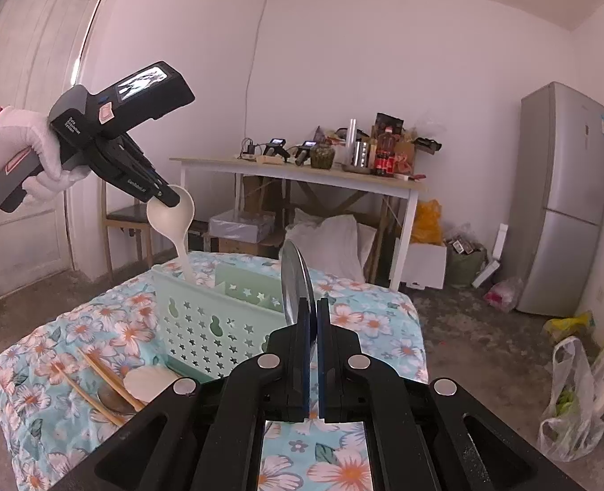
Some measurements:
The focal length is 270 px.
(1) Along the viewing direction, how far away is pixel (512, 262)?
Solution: 1.53 meters.
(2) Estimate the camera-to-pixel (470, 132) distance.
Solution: I'd say 1.69 meters.
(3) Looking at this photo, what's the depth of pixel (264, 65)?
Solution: 2.21 meters, roughly.
